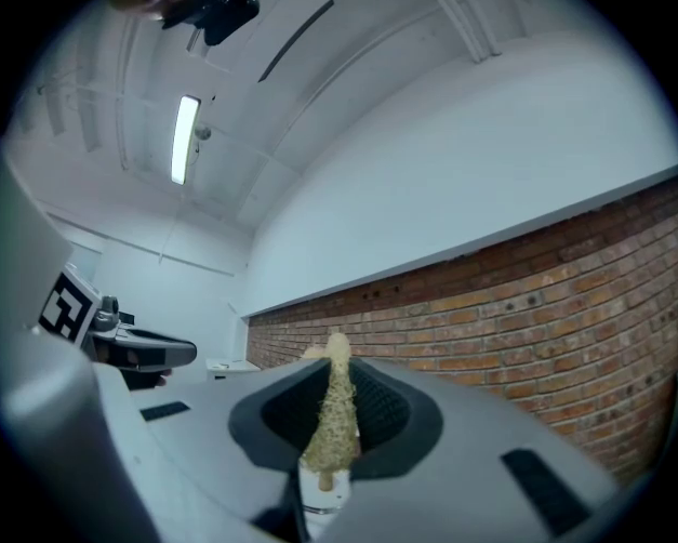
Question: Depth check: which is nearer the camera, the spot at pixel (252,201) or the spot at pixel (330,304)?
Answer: spot at pixel (330,304)

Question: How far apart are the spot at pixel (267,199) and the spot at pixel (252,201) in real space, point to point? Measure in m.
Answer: 0.26

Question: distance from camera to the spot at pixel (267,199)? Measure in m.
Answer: 2.27

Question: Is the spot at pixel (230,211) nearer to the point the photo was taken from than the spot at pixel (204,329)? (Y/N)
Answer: N.

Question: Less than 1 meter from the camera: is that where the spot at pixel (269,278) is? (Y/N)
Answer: N.

